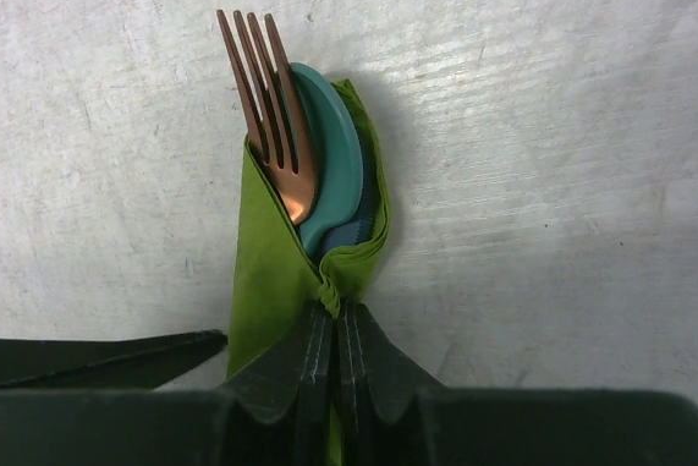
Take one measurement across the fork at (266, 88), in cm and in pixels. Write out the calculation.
Physical size ~ 6.0 cm
Edges: (248, 15), (300, 221)
Apparent size = sqrt((300 - 248)**2 + (221 - 15)**2) = 212 px
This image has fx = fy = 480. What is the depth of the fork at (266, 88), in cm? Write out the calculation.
Depth = focal length * physical size / apparent size = 480 * 6.0 / 212 = 13.6 cm
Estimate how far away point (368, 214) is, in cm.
13.6
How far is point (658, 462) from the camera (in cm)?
3.0
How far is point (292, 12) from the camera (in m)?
0.137
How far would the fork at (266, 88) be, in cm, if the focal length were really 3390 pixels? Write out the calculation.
Depth = focal length * physical size / apparent size = 3390 * 6.0 / 212 = 95.9 cm
